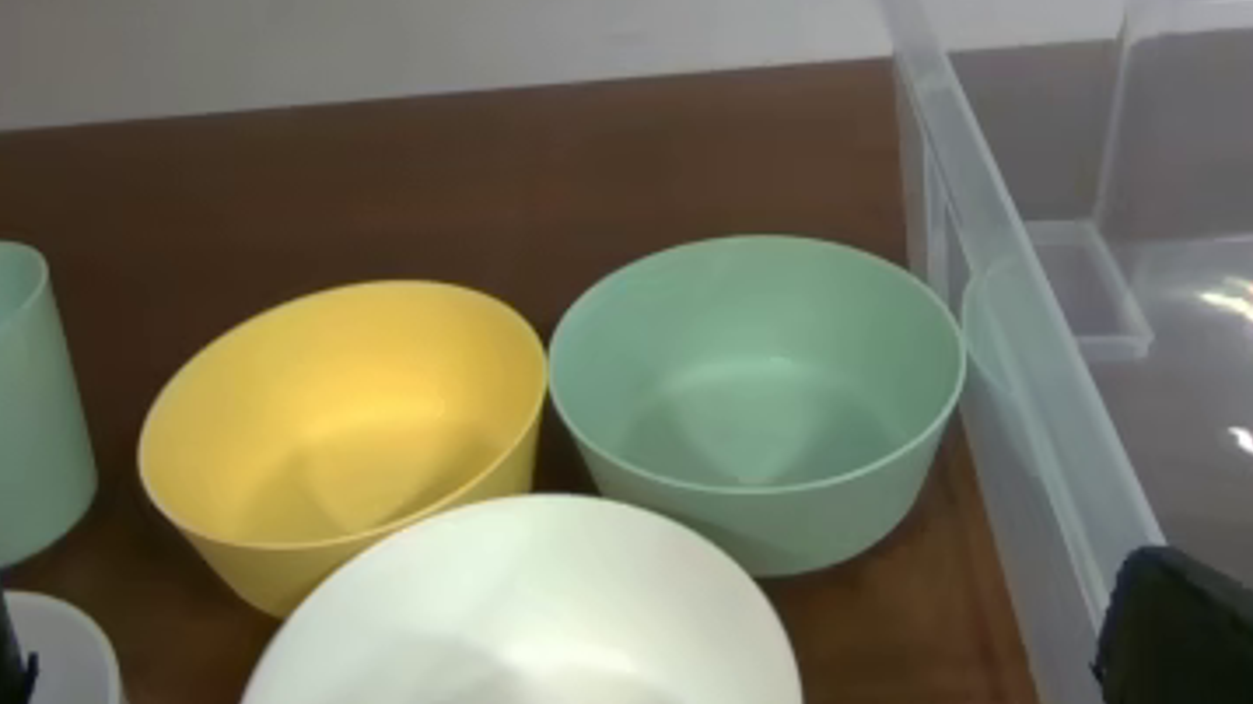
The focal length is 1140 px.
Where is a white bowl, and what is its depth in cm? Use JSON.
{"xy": [526, 684], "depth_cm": 28.4}
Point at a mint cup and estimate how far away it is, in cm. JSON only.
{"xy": [761, 352], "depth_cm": 38.7}
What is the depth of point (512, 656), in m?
0.286
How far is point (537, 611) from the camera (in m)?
0.286
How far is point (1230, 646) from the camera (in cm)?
7.9
